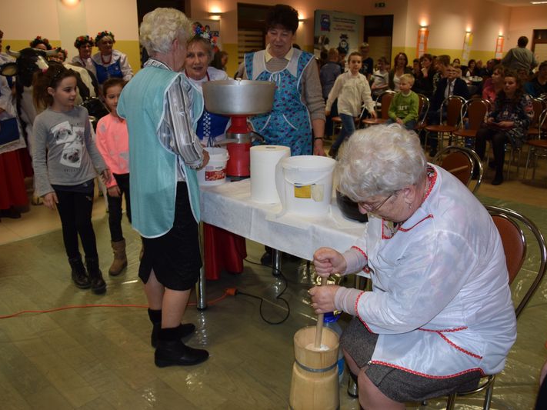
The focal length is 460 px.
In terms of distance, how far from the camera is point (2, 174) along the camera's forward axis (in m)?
3.88

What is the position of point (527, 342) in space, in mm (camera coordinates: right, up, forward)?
(1209, -656, 2181)

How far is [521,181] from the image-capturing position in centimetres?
513

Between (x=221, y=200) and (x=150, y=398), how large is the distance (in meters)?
0.87

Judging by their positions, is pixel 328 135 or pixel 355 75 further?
pixel 328 135

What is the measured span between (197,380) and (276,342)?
431 millimetres

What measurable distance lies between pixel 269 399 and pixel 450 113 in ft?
16.8

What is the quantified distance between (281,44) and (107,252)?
6.10 feet

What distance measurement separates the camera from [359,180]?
111cm

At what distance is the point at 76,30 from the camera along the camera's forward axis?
278 inches

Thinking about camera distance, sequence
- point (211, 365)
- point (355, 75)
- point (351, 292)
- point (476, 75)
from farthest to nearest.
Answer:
point (476, 75) → point (355, 75) → point (211, 365) → point (351, 292)

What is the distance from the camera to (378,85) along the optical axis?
810 cm

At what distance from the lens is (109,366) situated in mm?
2015

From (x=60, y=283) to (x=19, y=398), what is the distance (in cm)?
102

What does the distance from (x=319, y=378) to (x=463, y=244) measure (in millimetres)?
633

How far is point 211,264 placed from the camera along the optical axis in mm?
2703

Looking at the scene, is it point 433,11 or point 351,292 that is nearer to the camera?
point 351,292

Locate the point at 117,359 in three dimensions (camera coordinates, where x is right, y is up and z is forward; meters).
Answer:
(-0.71, -0.70, 2.06)

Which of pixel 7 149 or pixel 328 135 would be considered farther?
pixel 328 135

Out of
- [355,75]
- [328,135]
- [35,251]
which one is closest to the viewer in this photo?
[35,251]

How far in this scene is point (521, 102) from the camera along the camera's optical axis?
5.09 m

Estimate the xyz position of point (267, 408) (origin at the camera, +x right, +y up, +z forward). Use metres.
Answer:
(-0.02, -0.79, 1.77)

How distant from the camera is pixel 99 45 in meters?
5.23
